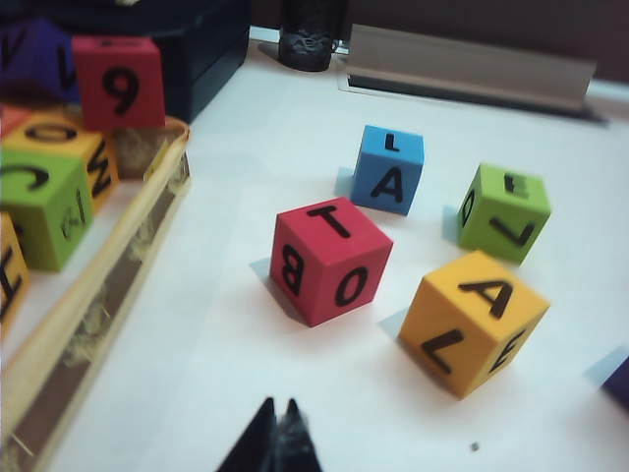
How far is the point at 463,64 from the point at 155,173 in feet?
1.75

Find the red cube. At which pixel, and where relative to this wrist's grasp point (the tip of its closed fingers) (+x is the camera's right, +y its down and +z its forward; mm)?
(329, 260), offset (13, -26, 144)

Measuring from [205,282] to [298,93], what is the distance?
1.117 ft

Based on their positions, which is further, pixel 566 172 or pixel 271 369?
pixel 566 172

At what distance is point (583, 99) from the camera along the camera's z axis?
69.2 cm

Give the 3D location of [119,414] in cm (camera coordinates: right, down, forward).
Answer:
(-9.4, 8.2, 20.8)

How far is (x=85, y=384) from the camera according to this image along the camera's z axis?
21.3 centimetres

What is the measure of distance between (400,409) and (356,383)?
2.6 centimetres

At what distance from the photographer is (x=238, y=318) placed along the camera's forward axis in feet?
0.86

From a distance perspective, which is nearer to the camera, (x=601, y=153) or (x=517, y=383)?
(x=517, y=383)

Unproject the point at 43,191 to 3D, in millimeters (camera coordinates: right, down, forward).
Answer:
(-153, -25, 246)

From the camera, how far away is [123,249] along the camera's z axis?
231mm

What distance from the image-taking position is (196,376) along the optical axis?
0.23 m

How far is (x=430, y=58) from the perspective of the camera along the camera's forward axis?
65.5 centimetres

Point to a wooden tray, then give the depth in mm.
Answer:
[109, 276], 222 mm

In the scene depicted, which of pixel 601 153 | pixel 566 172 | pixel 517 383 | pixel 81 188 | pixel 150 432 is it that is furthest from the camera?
pixel 601 153

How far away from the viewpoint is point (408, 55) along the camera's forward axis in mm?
653

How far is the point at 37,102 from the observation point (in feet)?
1.07

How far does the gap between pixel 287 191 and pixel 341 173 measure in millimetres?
64
